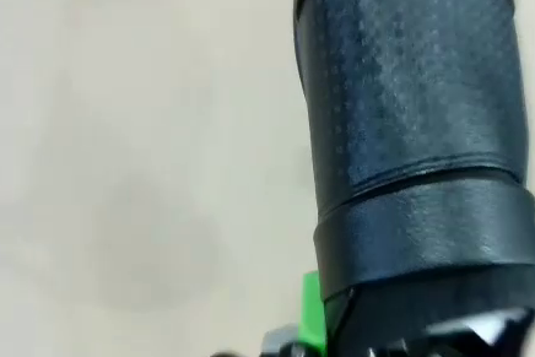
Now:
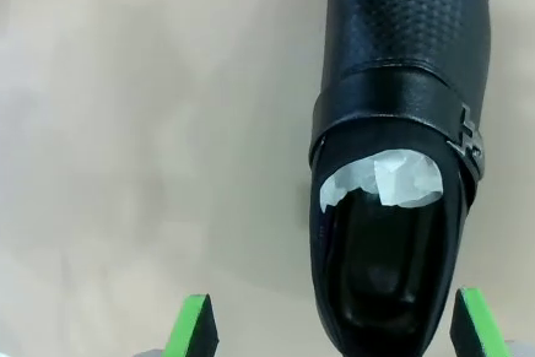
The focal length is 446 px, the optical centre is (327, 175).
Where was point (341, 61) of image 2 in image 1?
moved
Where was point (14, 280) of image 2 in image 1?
out of view
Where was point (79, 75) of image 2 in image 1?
out of view
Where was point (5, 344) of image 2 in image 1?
out of view
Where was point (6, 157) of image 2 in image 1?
out of view
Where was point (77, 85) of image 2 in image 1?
out of view
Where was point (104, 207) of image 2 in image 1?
out of view
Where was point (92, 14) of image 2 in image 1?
out of view
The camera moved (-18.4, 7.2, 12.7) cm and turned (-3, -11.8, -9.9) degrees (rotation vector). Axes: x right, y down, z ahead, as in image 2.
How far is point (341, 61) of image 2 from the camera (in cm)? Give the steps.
Same point in image 1: it moved, so can't triangulate
Depth ≈ 17.9 cm
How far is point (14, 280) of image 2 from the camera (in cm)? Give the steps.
Same point in image 1: out of view, so can't triangulate
Depth ≈ 34.8 cm
